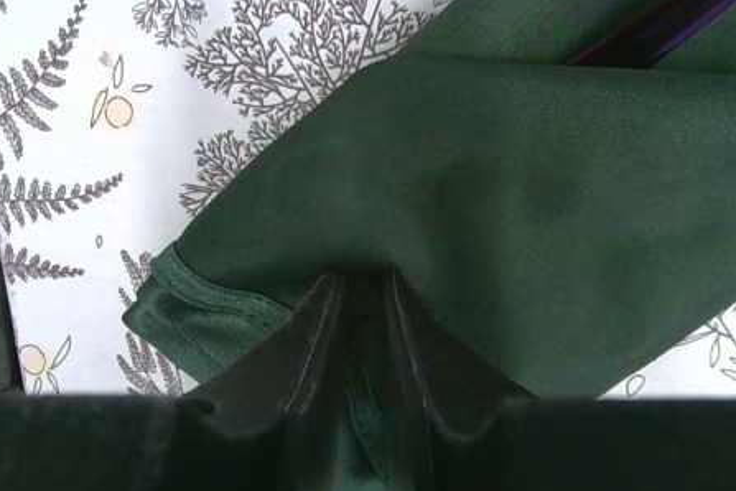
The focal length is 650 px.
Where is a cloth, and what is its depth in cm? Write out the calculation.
Location: (575, 216)
Endpoints: (455, 2), (715, 313)
Size in the image = √((715 - 455)² + (313 - 2)²) = 405 px
Real size ≈ 8.7 cm
Depth = focal length × real size / size in the image = 650 × 8.7 / 405 = 14.0 cm
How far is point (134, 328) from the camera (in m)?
0.148
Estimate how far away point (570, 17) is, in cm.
12.8
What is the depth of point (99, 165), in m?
0.160
